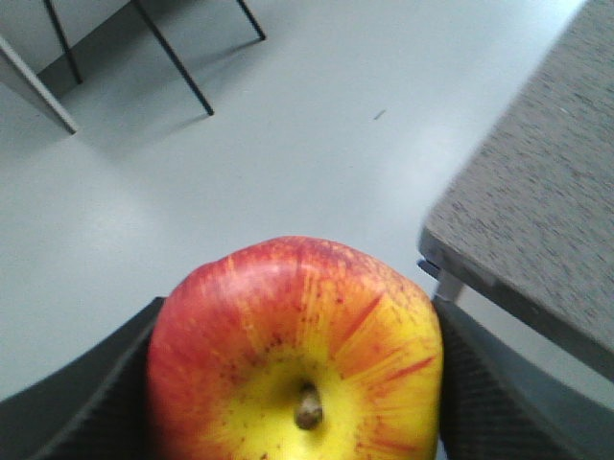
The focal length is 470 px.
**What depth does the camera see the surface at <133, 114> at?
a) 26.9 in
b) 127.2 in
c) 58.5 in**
c

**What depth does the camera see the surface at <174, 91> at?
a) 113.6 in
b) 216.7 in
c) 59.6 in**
c

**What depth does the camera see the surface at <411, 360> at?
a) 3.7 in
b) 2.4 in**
a

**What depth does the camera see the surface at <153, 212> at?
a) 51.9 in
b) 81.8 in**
a

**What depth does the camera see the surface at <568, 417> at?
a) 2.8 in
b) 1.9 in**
a

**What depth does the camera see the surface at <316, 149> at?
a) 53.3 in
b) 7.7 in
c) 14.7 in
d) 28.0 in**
a

